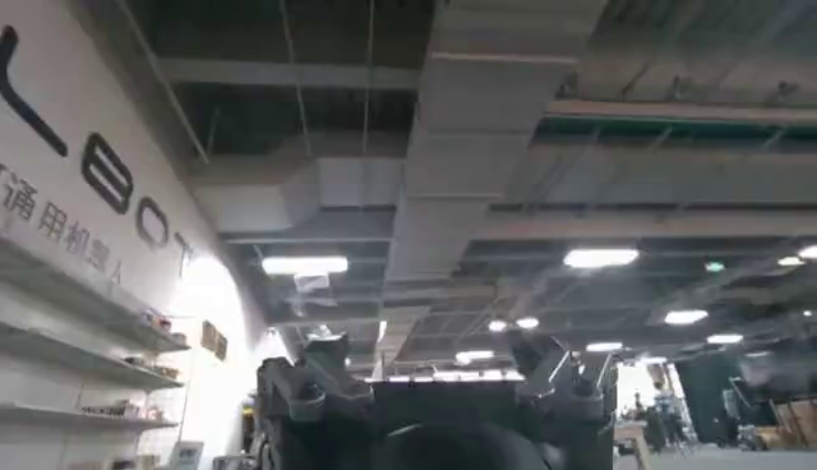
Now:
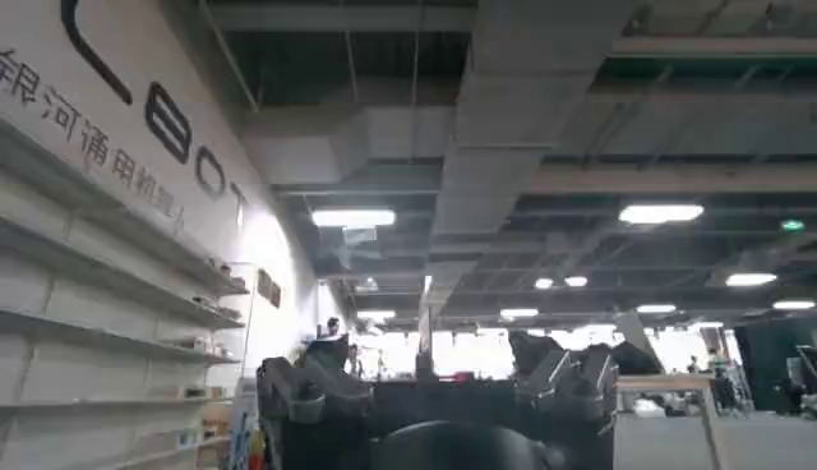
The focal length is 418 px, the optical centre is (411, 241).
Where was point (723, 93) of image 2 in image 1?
[646, 150]
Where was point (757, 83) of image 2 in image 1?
[673, 142]
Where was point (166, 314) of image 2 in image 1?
[94, 378]
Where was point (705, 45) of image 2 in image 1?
[627, 108]
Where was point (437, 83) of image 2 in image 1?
[387, 137]
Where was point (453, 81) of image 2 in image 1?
[402, 135]
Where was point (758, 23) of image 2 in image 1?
[668, 92]
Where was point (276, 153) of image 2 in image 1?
[224, 202]
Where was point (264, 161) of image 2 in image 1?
[212, 210]
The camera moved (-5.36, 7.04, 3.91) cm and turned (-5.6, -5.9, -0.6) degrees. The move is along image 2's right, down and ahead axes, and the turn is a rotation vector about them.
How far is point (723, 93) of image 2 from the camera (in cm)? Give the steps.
In image 1: (646, 150)
Lens distortion: small
With the camera's turn undone = (646, 150) rotated by (5.6, 5.9, 0.6) degrees = (715, 101)
Disparity in x = 715 - 723 = -8 px, too small to triangulate
Depth by eye: about 387.4 cm
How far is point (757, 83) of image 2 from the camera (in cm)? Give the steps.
In image 1: (673, 142)
Lens distortion: small
With the camera's turn undone = (673, 142) rotated by (5.6, 5.9, 0.6) degrees = (748, 91)
Disparity in x = 748 - 757 = -9 px, too small to triangulate
Depth by eye: about 391.6 cm
